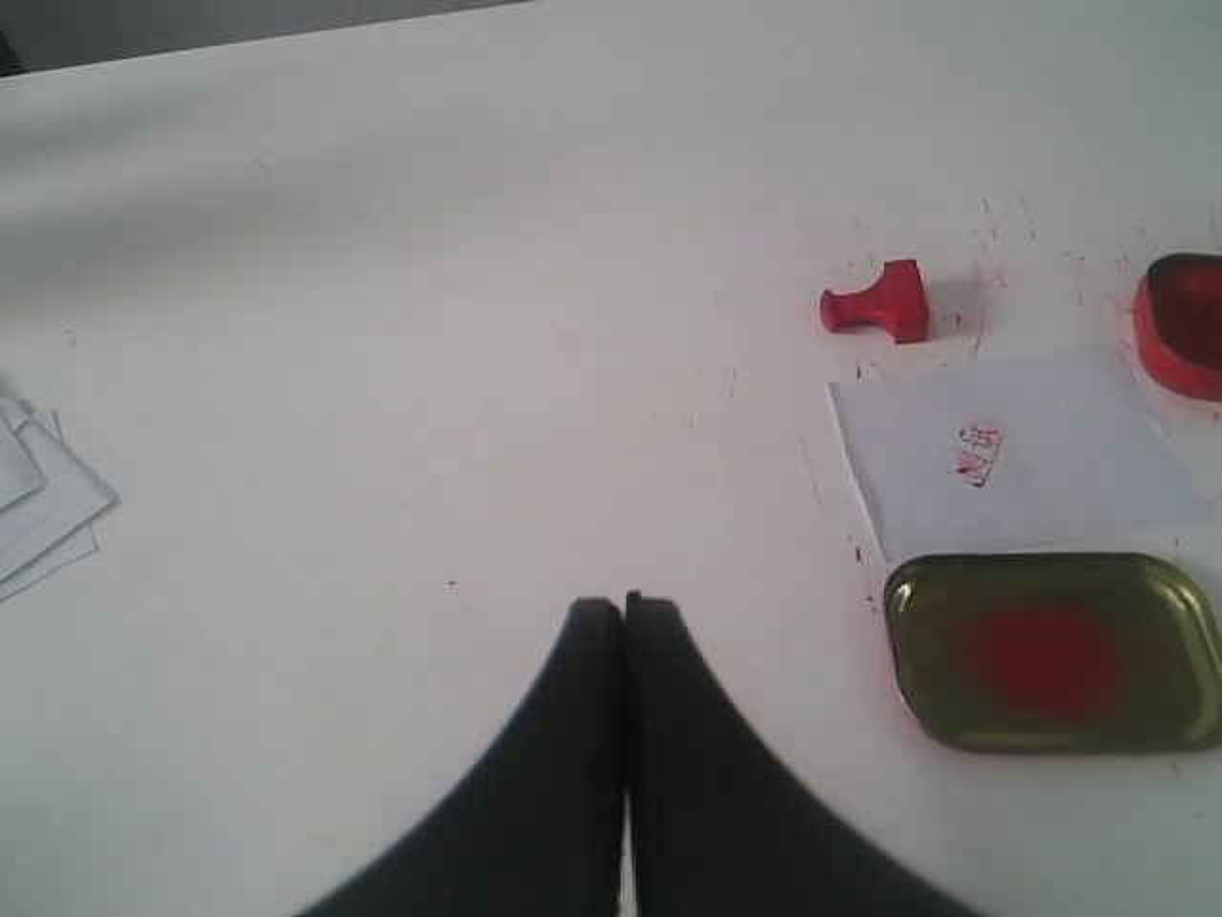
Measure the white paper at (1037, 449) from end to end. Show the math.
Real size: about 14.9 cm
Edges: (857, 476), (1161, 431)
Size in pixels = sqrt((1161 - 857)^2 + (476 - 431)^2) = 307 px
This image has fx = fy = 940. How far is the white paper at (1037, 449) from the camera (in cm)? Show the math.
Depth = focal length * real size / size in pixels = 940 * 14.9 / 307 = 45.6 cm
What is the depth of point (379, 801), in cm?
37.2
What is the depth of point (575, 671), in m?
0.095
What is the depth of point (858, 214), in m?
0.568
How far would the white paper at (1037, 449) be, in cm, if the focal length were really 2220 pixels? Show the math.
Depth = focal length * real size / size in pixels = 2220 * 14.9 / 307 = 107.7 cm
